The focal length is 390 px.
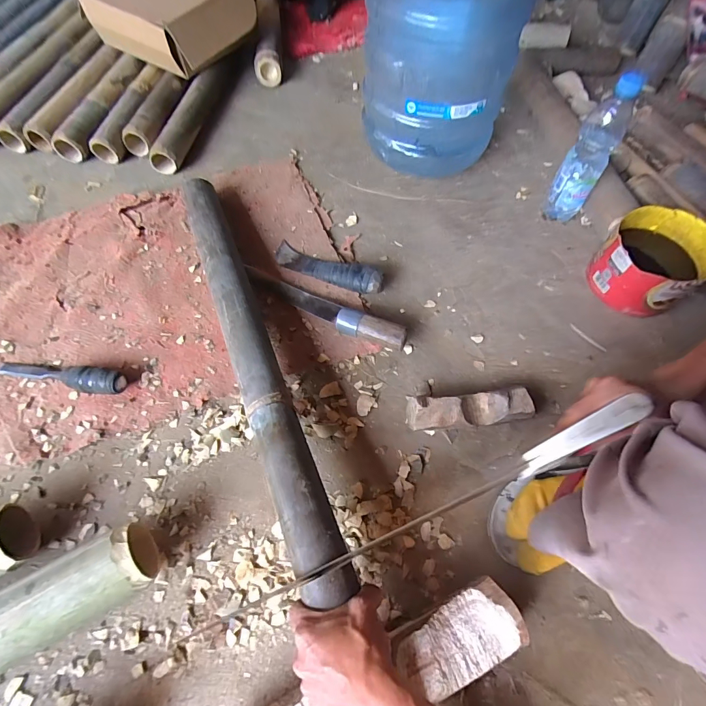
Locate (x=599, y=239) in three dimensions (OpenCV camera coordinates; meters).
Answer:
(0.435, -0.201, 0.680)

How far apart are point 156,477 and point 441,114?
694 millimetres

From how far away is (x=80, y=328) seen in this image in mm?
586

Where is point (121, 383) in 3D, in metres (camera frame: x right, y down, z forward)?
(-0.313, 0.042, 0.523)

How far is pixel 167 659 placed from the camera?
411 mm

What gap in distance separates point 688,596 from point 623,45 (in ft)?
3.898

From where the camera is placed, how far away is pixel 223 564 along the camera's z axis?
45.9 centimetres

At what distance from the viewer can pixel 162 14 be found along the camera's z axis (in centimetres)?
100.6

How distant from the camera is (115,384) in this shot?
20.44 inches

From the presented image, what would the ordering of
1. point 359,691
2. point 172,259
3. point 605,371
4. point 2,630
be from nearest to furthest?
point 359,691
point 2,630
point 605,371
point 172,259

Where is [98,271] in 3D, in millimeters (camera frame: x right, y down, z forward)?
(-420, -135, 637)

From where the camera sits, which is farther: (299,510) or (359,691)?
(299,510)

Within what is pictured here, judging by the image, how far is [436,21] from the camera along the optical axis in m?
0.546

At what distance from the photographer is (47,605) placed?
0.370 meters

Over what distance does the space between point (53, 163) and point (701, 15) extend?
1260mm

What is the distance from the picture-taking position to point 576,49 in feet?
2.920

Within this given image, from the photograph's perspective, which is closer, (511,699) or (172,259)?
(511,699)

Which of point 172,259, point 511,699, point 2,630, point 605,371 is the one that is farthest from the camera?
point 172,259

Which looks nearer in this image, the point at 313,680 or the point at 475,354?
the point at 313,680

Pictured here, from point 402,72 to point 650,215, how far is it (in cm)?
45.1

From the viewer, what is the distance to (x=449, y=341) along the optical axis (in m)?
0.608

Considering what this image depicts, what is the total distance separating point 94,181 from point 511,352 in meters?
0.835

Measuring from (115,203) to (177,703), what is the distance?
0.747 meters
